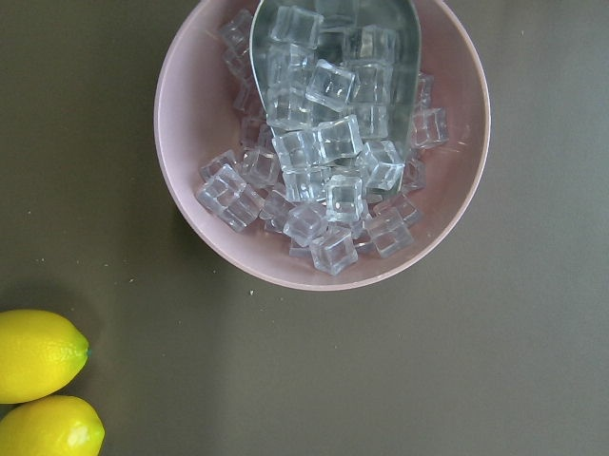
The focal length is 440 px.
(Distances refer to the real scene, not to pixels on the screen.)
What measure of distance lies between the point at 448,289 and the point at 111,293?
0.281 m

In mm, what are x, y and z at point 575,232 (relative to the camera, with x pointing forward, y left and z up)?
(370, -227, -5)

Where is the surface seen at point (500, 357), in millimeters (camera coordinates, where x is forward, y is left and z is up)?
(378, -167, -113)

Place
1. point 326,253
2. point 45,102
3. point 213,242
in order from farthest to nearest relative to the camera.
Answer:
1. point 45,102
2. point 326,253
3. point 213,242

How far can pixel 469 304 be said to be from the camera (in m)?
0.373

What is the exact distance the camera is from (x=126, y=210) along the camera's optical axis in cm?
35.9

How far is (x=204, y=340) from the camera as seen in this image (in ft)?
1.213

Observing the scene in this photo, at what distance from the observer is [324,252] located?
0.942 feet

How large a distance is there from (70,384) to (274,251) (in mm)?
218

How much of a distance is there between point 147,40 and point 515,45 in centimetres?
29.6

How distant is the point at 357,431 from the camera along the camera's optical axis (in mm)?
380

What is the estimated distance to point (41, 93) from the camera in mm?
349

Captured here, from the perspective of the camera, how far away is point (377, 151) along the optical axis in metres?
0.274

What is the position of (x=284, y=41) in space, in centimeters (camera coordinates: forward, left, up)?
(26.7, 1.3, 11.3)

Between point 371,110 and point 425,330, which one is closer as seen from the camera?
point 371,110

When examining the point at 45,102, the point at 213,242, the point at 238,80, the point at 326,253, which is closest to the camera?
the point at 213,242

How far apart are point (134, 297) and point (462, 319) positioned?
0.276 m

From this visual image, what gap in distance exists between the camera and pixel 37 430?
1.028ft

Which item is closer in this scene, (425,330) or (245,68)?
(245,68)

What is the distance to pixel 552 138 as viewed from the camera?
36.3cm

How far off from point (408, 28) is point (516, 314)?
25.7 cm

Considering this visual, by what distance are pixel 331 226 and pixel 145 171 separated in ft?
0.555

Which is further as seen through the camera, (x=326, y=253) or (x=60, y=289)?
(x=60, y=289)
